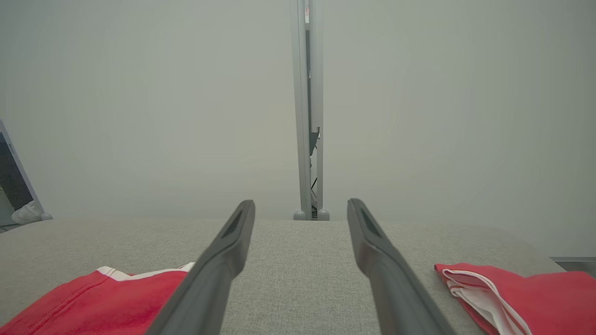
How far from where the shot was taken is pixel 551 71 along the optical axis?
51.4 cm

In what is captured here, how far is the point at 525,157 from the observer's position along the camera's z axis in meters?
0.58

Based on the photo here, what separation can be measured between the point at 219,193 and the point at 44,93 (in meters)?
0.60

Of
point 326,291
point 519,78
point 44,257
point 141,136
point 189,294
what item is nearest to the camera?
point 189,294

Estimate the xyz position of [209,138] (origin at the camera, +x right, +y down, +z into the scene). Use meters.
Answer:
(-0.253, -0.081, 0.666)

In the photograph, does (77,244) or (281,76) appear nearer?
(77,244)

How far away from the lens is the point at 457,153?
1.986ft

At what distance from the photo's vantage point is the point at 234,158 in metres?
0.68

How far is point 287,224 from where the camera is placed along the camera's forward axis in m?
0.43

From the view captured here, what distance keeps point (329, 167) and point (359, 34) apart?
1.148ft

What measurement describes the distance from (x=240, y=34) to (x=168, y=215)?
0.60 m

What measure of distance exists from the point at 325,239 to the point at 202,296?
12.84 inches

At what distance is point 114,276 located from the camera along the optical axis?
0.25m

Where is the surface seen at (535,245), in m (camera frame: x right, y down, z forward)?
(0.711, 0.238, 0.650)

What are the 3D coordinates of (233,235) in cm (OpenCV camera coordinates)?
(-2.5, 2.6, 8.8)

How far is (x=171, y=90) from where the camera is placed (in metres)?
0.63

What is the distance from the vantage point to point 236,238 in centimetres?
8.6

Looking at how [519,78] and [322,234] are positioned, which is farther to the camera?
[519,78]

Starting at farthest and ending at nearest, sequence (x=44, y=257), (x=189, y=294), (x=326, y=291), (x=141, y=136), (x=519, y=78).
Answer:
(x=141, y=136) > (x=519, y=78) > (x=44, y=257) > (x=326, y=291) > (x=189, y=294)

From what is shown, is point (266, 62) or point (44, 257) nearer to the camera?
point (44, 257)

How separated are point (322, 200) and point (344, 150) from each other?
0.564ft

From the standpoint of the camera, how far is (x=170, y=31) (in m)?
0.58

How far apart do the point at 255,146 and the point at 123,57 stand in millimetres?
428
